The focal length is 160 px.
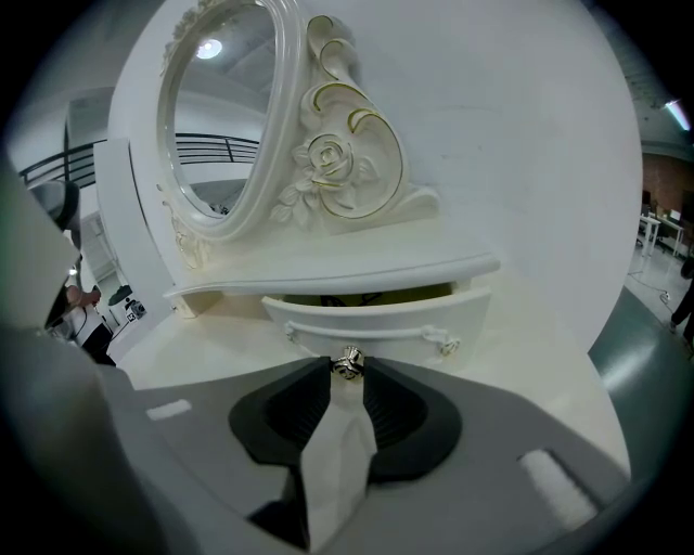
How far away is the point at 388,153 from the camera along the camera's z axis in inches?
6.21

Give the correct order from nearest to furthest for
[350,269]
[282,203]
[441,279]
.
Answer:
[441,279]
[350,269]
[282,203]

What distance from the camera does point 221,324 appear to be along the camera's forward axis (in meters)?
0.275

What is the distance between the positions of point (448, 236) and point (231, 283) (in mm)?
276

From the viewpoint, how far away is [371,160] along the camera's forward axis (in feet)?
0.549

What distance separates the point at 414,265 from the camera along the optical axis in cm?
9.1

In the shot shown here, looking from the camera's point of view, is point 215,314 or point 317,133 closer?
point 317,133

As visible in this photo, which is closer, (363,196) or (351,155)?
(351,155)

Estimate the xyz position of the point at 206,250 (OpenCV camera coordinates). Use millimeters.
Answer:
(-376, -68, 356)

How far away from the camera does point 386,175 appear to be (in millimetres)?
171

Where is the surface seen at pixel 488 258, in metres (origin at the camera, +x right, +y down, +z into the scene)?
(0.083, -0.010, 0.079)

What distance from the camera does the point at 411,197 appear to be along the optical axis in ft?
0.580

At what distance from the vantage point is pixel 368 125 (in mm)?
147

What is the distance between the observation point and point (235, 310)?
0.309 metres

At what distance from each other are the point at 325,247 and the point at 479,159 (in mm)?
236

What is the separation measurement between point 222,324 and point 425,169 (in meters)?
0.420

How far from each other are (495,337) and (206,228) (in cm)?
53.2

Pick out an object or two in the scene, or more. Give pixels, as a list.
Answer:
- knob (348,364)
